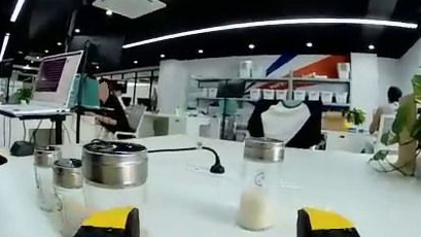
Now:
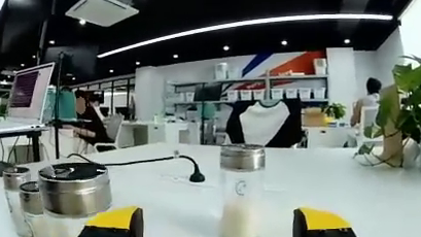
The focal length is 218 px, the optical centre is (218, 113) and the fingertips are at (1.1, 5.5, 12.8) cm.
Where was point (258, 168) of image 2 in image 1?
[277, 160]
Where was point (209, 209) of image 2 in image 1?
[227, 200]
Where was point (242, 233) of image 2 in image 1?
[258, 221]
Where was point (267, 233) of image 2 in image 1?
[280, 225]
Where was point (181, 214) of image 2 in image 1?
[199, 203]
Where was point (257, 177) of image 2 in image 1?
[276, 171]
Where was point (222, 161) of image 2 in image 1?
[246, 151]
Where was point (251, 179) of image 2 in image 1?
[270, 172]
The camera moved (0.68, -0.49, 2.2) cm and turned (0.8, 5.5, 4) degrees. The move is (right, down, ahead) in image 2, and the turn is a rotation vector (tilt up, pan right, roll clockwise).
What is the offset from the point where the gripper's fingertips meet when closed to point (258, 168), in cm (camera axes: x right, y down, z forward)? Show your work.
Match in image 1: (277, 160)
Lens distortion: small
Without the rotation = (277, 160) rotated by (-0.8, -5.5, -4) degrees = (258, 159)
Parallax in y = 159 - 168 = -9 px, too small to triangulate
Depth by eye: about 23.7 cm
Right of the camera: about 4.5 cm
Down from the camera: about 6.2 cm
Offset = (right, down, depth) - fingertips = (4.5, 6.2, 23.7) - (1.1, 5.5, 12.8) = (3.4, 0.7, 10.9) cm
Would closing now pinch that exact spot? no
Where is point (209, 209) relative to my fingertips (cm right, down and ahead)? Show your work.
Match in image 1: (227, 200)
Lens distortion: small
Without the rotation = (227, 200) rotated by (-0.8, -5.5, -4) degrees = (212, 203)
Parallax in y = 203 - 209 = -6 px, too small to triangulate
Depth by eye: about 34.2 cm
Right of the camera: about -1.5 cm
Down from the camera: about 16.3 cm
Offset = (right, down, depth) - fingertips = (-1.5, 16.3, 34.2) - (1.1, 5.5, 12.8) = (-2.6, 10.8, 21.4) cm
Would closing now pinch that exact spot? no
